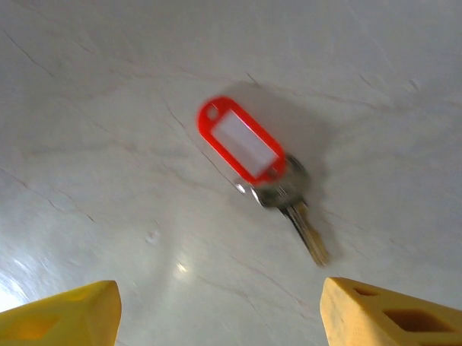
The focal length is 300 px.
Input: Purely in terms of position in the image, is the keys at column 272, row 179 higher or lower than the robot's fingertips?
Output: In the image, the keys at column 272, row 179 appears higher than the robot's fingertips.
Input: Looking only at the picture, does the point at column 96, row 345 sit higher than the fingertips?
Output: No.
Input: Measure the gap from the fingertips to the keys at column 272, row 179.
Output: Distance is 61 millimeters.
